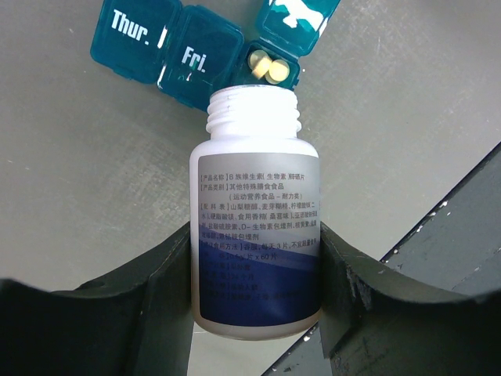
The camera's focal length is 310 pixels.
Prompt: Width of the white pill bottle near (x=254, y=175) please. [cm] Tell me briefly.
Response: The width across the white pill bottle near (x=254, y=175) works out to 4.6 centimeters.

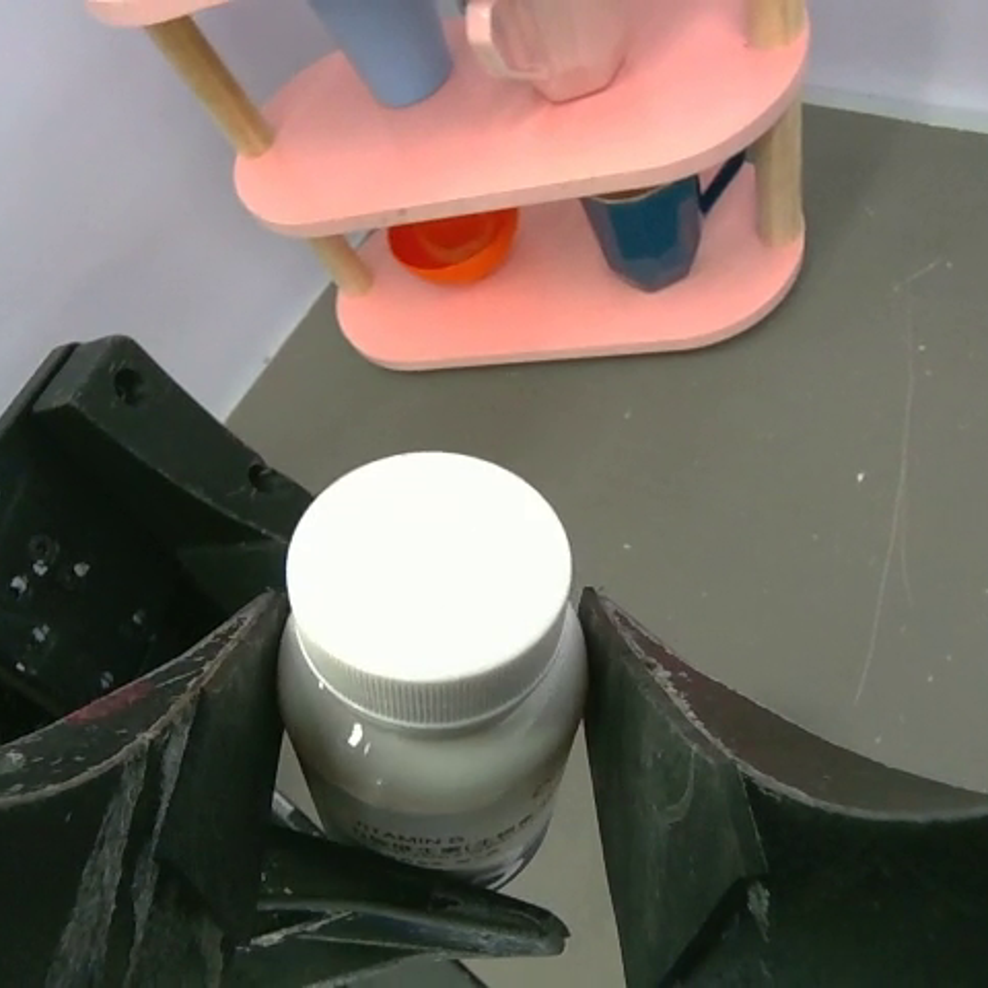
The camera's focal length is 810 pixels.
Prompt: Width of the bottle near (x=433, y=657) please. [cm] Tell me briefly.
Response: The width across the bottle near (x=433, y=657) works out to 4.8 centimeters.

